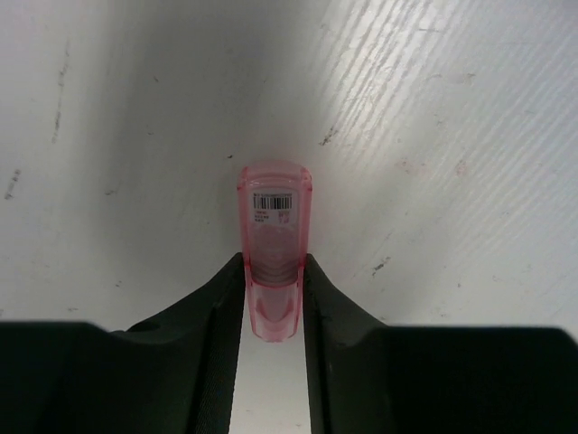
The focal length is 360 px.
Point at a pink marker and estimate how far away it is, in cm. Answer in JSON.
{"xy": [274, 189], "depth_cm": 12.2}
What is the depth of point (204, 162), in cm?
13.3
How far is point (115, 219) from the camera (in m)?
0.146
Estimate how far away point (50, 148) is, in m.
0.132
